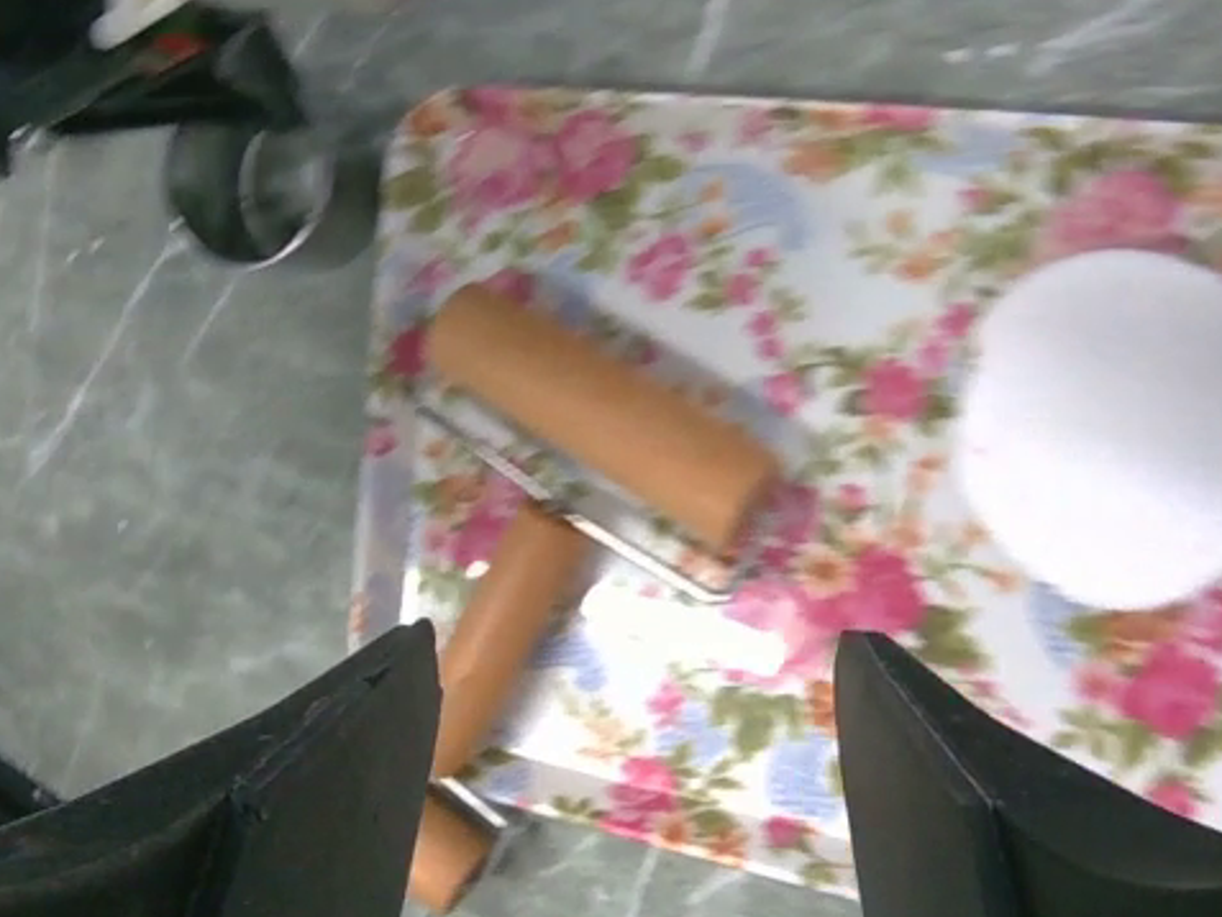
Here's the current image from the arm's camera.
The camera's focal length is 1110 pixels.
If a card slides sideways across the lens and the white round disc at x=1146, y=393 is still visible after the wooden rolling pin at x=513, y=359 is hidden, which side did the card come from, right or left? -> left
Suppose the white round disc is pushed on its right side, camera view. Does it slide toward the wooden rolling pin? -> yes
